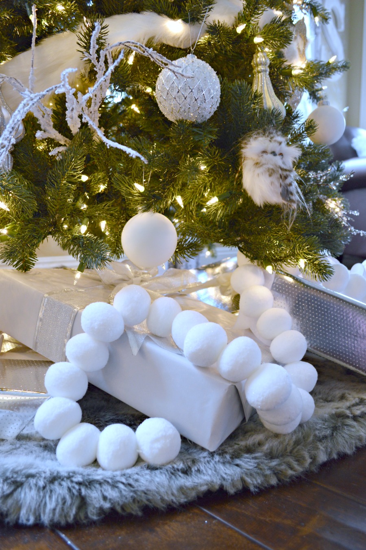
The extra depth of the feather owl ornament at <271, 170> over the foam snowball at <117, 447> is 17 cm.
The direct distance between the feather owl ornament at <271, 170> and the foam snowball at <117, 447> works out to 45 cm.
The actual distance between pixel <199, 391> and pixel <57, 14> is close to 61 cm.
